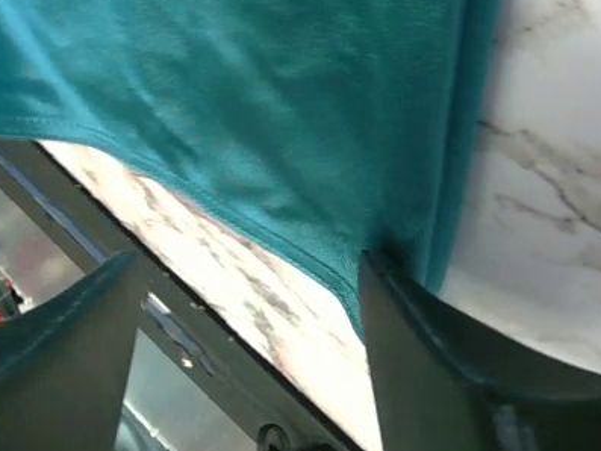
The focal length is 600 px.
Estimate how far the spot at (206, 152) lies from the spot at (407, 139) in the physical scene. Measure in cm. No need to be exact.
The distance is about 8 cm.
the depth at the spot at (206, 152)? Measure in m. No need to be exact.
It's roughly 0.18 m from the lens.
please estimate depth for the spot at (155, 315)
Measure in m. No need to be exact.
Roughly 0.36 m.
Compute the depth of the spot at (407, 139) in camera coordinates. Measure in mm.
118 mm from the camera.
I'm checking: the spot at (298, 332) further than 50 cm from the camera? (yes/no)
no
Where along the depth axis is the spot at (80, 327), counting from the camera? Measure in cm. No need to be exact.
The camera is 10 cm from the spot at (80, 327).
